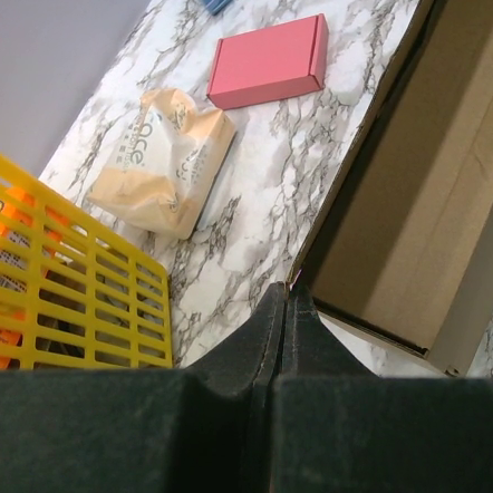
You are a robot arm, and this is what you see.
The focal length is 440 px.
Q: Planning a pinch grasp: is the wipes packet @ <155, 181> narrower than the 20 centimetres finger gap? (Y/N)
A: Y.
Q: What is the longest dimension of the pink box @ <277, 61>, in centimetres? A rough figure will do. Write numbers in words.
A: Thirteen centimetres.
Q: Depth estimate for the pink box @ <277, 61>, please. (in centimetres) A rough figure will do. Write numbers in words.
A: Forty-six centimetres.
